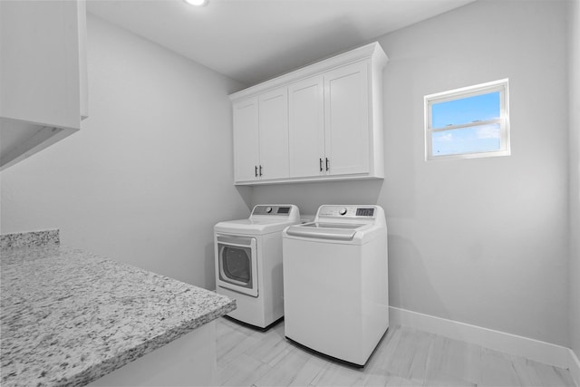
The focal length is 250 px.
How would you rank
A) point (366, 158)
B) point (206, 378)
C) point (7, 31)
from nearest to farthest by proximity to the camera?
point (7, 31)
point (206, 378)
point (366, 158)

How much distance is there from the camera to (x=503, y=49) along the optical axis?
71.1 inches

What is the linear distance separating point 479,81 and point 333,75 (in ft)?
3.69

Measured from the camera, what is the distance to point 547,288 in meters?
1.68

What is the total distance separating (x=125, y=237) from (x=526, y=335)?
3.14m

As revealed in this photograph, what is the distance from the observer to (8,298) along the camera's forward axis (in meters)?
0.66

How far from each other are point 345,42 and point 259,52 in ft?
2.80

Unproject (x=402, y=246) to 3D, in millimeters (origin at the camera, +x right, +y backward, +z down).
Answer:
(1008, -2215, 470)

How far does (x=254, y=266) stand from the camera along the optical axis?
86.2 inches

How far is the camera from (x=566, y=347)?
1618mm

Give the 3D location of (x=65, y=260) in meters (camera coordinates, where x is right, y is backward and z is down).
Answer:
(-0.97, -1.07, 0.29)

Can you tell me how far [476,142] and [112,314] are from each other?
2.45 meters

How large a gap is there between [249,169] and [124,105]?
1.29 meters

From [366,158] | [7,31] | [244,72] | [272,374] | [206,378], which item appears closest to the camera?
[7,31]

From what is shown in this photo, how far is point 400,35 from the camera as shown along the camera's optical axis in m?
2.21

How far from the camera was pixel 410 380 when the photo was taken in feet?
5.13

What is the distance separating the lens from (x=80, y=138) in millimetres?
1859

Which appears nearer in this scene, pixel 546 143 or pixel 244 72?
pixel 546 143

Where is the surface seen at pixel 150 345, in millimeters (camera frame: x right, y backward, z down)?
(-260, -463, 284)

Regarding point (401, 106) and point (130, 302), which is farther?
point (401, 106)

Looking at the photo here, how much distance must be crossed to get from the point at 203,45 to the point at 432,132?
2262 millimetres

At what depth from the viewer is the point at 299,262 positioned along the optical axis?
188 cm

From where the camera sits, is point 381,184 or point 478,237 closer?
point 478,237
